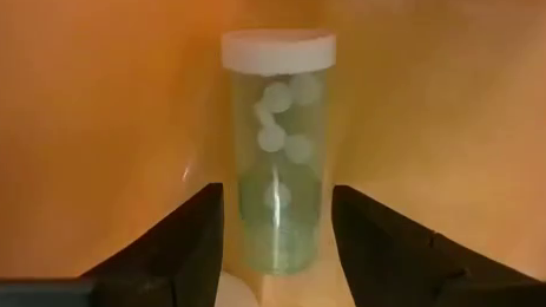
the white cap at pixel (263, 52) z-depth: 8.6 cm
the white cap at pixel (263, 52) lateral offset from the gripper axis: 0.6 cm to the left
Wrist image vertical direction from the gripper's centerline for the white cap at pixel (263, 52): Up
